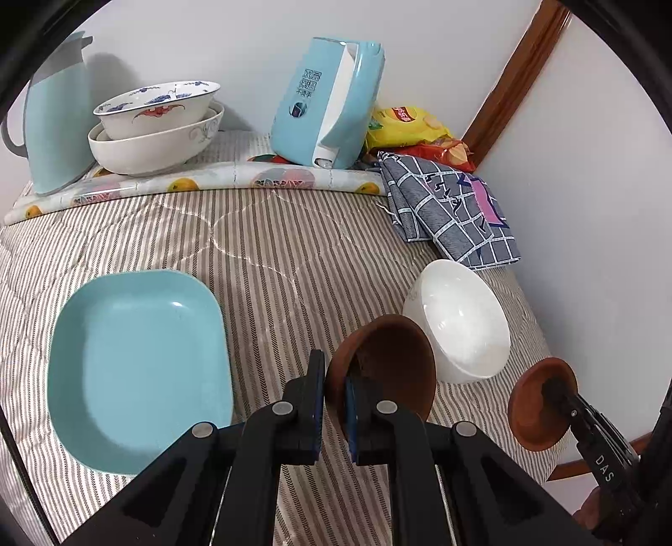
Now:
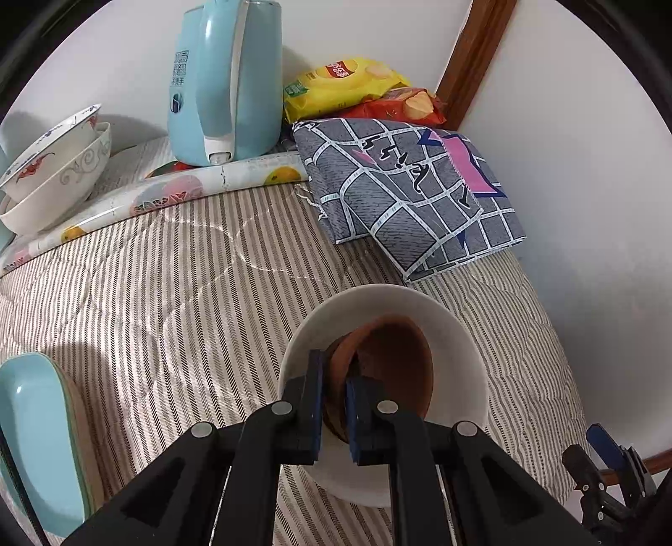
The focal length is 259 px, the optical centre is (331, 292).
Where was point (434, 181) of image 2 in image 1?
[464, 211]
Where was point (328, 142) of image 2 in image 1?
[409, 173]
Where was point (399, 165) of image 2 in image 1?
[445, 196]
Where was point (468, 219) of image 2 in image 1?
[484, 240]
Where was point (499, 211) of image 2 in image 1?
[503, 237]
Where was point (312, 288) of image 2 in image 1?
[397, 267]
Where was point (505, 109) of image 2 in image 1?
[515, 161]
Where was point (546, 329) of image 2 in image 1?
[533, 325]
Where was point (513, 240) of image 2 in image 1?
[512, 258]
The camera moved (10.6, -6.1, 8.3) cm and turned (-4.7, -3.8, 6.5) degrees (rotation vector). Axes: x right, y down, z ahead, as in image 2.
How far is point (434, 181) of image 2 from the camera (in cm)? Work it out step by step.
In image 1: (464, 211)
Lens distortion: too large to triangulate
Depth ≈ 25.7 cm
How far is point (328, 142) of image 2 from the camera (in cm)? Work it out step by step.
In image 1: (409, 173)
Lens distortion: too large to triangulate
Depth ≈ 20.2 cm
